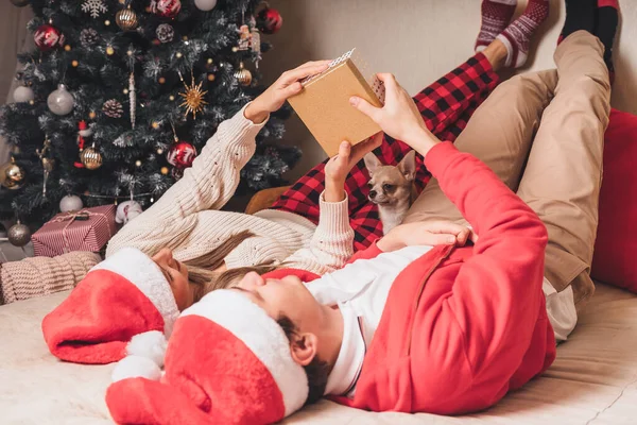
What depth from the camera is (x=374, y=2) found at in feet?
9.71

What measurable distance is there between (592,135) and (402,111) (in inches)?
26.8

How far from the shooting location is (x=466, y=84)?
2254 millimetres

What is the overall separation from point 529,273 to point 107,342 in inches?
27.7

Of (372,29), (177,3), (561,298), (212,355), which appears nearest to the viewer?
(212,355)

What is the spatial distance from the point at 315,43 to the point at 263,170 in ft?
3.10

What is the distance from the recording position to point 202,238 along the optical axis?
1734 millimetres

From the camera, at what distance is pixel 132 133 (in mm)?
2373

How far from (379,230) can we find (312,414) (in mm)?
1279

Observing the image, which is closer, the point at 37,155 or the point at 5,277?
the point at 5,277

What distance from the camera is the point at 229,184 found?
1.82m

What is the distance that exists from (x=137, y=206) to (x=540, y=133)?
1.52 metres

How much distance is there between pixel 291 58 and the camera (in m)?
3.23

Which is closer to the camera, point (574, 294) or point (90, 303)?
point (90, 303)

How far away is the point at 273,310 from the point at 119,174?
1.81 meters

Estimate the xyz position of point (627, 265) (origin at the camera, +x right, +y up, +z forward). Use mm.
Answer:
(815, -138, 1682)

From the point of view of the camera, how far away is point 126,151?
8.02ft

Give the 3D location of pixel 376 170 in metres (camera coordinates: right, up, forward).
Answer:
(0.19, 0.14, 2.11)

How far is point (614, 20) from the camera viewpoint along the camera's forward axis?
2205mm

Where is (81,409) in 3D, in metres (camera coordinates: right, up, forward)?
(-0.35, -0.29, 0.93)

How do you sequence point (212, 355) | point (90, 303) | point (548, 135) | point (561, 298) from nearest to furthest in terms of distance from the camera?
point (212, 355) < point (90, 303) < point (561, 298) < point (548, 135)

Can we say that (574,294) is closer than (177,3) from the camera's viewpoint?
Yes

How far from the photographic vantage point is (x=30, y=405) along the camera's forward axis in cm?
94
